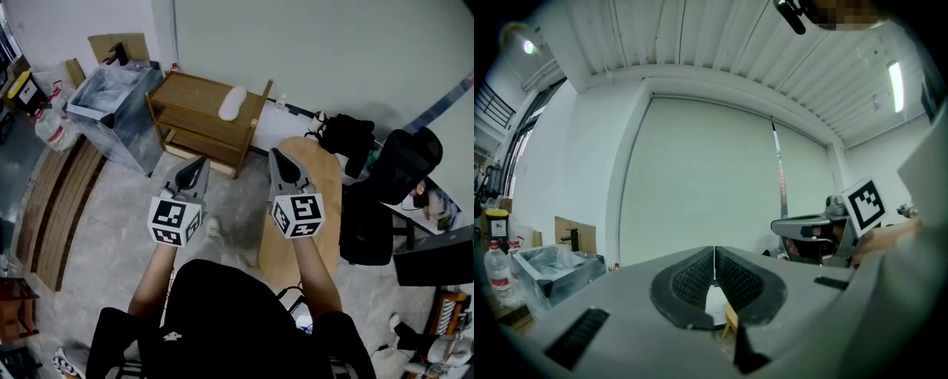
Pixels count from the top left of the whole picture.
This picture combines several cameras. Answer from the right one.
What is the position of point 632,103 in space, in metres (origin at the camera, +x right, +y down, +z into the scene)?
(-0.831, -0.898, 0.826)

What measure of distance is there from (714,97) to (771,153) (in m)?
1.08

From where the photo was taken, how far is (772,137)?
1446 millimetres

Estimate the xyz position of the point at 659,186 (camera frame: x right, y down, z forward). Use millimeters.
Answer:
(-487, -43, 948)

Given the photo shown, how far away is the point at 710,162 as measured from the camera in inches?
43.81

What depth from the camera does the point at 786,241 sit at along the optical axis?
0.18 m

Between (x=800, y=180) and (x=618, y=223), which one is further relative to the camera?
(x=800, y=180)

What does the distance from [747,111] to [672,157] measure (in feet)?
4.28

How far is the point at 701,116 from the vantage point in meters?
1.21

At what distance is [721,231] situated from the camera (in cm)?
101.4

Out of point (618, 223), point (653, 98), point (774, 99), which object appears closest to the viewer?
point (618, 223)

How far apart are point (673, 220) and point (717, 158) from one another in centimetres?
74.4

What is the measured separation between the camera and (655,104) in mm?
1094

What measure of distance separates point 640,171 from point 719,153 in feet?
2.65

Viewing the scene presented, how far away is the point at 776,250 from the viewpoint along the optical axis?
1.13m

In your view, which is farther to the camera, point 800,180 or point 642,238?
point 800,180

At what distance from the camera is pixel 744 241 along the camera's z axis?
1053mm

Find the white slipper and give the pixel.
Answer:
(716, 302)
